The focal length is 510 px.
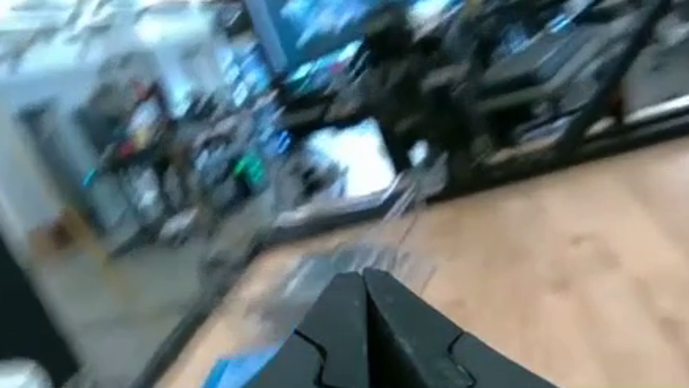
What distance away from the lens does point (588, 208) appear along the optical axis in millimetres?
599

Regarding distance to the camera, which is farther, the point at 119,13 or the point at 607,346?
the point at 119,13

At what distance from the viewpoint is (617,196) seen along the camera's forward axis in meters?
0.599

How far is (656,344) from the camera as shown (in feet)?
1.200

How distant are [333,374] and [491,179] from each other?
743 millimetres

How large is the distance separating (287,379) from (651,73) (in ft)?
2.560

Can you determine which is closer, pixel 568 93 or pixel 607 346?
pixel 607 346

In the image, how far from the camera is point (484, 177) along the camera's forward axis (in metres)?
0.774

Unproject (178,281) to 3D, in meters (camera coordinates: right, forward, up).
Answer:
(-1.138, 3.423, -0.599)

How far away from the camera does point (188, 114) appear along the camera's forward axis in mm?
4508

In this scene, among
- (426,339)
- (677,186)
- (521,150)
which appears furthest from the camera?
(521,150)

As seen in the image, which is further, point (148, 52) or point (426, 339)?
point (148, 52)

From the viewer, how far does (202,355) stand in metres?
0.589

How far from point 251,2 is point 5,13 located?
3.597 meters

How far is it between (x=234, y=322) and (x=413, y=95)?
1.179 ft

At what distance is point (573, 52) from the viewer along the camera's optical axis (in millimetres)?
1038

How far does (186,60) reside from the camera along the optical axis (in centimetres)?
455.1

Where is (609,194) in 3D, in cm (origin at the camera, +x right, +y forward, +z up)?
(30.4, 61.0, -0.1)

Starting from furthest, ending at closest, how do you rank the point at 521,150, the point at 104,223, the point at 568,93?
the point at 104,223
the point at 568,93
the point at 521,150

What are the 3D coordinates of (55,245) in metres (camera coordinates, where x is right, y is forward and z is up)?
(-2.350, 3.979, -0.417)

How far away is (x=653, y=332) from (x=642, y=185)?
27.9 cm

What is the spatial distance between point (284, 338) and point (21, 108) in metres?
4.191

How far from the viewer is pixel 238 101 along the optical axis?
15.358ft
